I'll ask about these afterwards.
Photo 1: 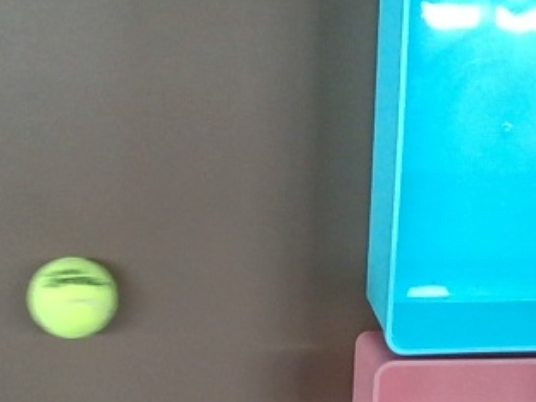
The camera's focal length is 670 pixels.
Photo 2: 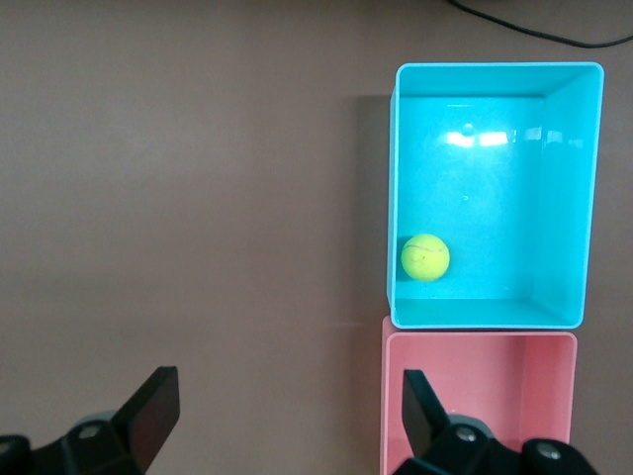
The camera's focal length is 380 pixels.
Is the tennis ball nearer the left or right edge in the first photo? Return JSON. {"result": "left"}
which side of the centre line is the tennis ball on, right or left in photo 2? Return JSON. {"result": "right"}
